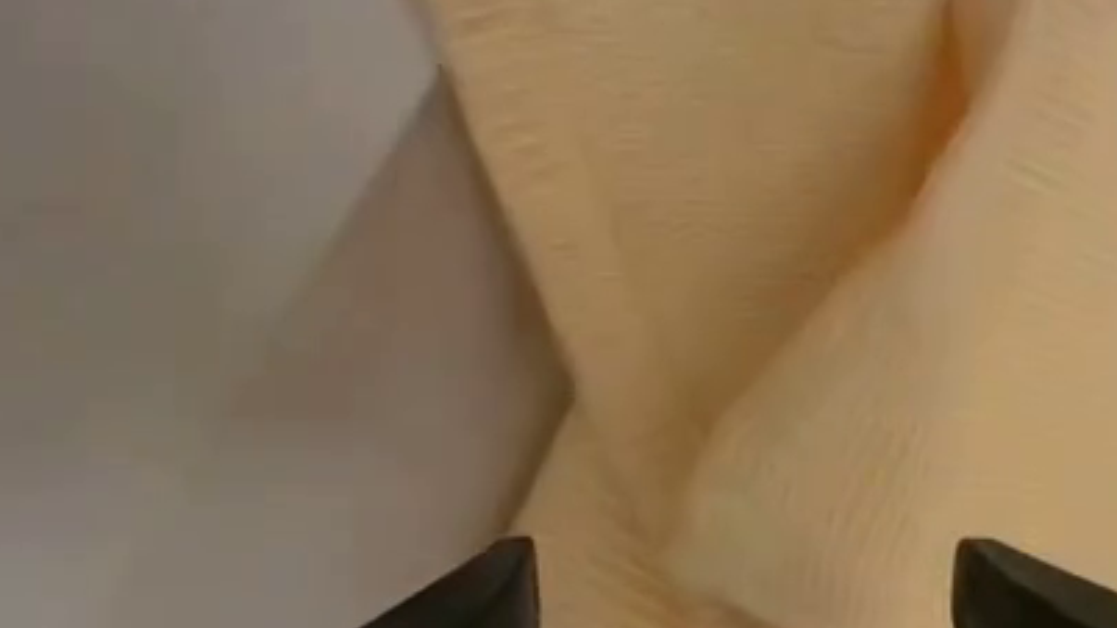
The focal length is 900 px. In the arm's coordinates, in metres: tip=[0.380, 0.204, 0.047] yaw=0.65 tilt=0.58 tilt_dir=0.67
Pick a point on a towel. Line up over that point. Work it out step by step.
Towel: pixel (1037, 240)
Going straight down, the gripper lands at: (580, 479)
Gap right in the picture ≈ 0.106 m
Gap up in the picture ≈ 0.031 m
Picture right, in the arm's axes = (cos(yaw), sin(yaw)) = (cos(0.65), sin(0.65)) = (0.796, 0.605)
Picture up, in the arm's axes = (-sin(yaw), cos(yaw)) = (-0.605, 0.796)
Move = gap right × picture right + gap up × picture up = 0.106 × (0.796, 0.605) + 0.031 × (-0.605, 0.796) = (0.066, 0.089) m
Goal = tip + move = (0.380, 0.204) + (0.066, 0.089) = (0.446, 0.293) m
Length of the move = √(0.066² + 0.089²) = 0.111 m
Lined up before moving (within 0.02 m)? 0.111 ≥ 0.02, so no
